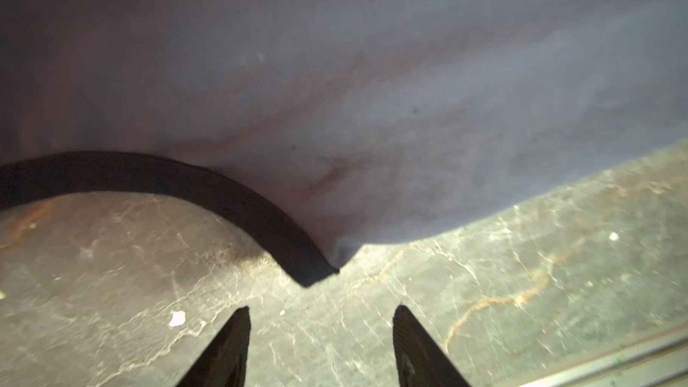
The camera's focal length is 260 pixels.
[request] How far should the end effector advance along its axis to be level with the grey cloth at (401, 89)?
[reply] 5.8 centimetres
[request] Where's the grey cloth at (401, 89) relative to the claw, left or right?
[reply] Right
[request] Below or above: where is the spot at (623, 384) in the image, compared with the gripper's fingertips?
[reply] Below
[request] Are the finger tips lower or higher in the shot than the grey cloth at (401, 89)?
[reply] Lower
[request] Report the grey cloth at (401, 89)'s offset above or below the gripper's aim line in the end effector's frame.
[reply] 6.8 centimetres up
